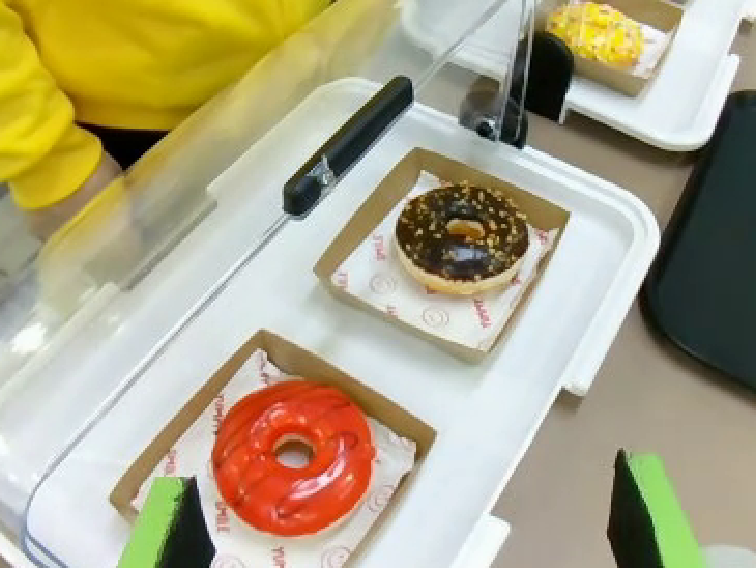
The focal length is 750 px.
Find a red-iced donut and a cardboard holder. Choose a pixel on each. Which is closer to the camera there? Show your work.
Red-iced donut: at (282, 498), depth ~ 38.4 cm
Cardboard holder: at (545, 214), depth ~ 53.9 cm
Depths: 38.4 < 53.9
Answer: red-iced donut
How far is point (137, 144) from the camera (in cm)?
67.1
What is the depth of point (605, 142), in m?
0.617
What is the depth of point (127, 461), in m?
0.435
